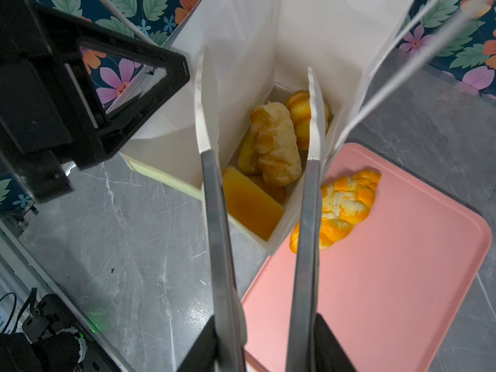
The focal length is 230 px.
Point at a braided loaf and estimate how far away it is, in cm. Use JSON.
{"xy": [350, 203], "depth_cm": 35.4}
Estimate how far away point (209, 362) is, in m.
0.07
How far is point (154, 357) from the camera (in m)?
0.38
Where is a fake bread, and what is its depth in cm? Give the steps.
Position in the image: (274, 143)
Opposite edges: (255, 148), (296, 140)
Size in pixels = √((296 − 255)² + (148 − 140)²) = 42 px
Real size ≈ 5.1 cm
Distance = focal length × real size / size in pixels = 230 × 5.1 / 42 = 27.9 cm
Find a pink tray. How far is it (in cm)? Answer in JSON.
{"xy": [398, 297], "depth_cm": 35.3}
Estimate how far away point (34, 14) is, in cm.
7.7
